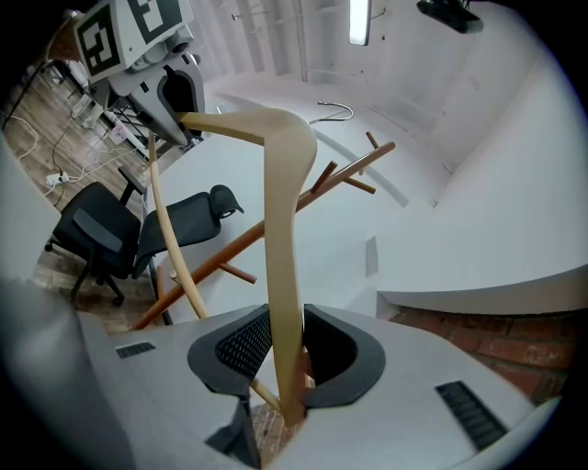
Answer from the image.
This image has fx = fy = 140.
Q: What's the depth to pixel (250, 216)?
a: 161.7 centimetres
b: 97.0 centimetres
A: b
Q: What's the depth to pixel (191, 220)?
a: 32.6 centimetres
b: 73.3 centimetres
c: 48.9 centimetres
A: b
Q: What's the depth to pixel (337, 108)?
a: 1239.2 centimetres
b: 268.0 centimetres
c: 124.6 centimetres
d: 576.2 centimetres
A: c
Q: What's the depth to pixel (406, 311)?
a: 71.9 centimetres
b: 109.0 centimetres
c: 47.4 centimetres
A: c
Q: What's the depth to pixel (331, 274)?
a: 140.4 centimetres
b: 77.2 centimetres
A: b
